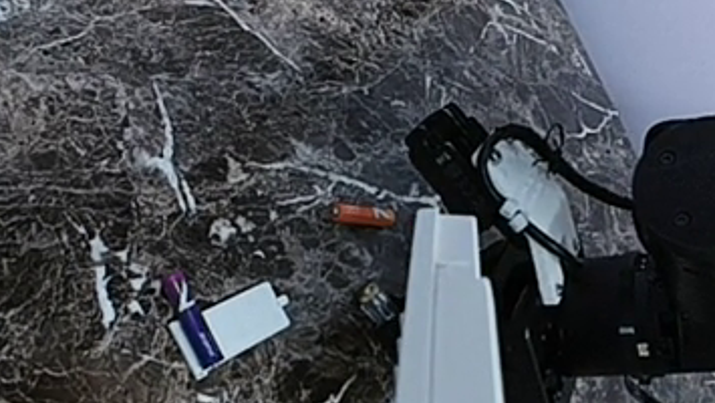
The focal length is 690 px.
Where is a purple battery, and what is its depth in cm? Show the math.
Position in the image: (178, 291)
Opposite edges: (169, 274), (211, 365)
Apparent size = √((211 − 169)² + (365 − 274)²) = 100 px
Real size ≈ 4.2 cm
Depth = focal length × real size ÷ apparent size = 690 × 4.2 ÷ 100 = 29.0 cm
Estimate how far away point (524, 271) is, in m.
0.321
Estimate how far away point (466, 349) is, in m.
0.104
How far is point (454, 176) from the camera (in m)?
0.289
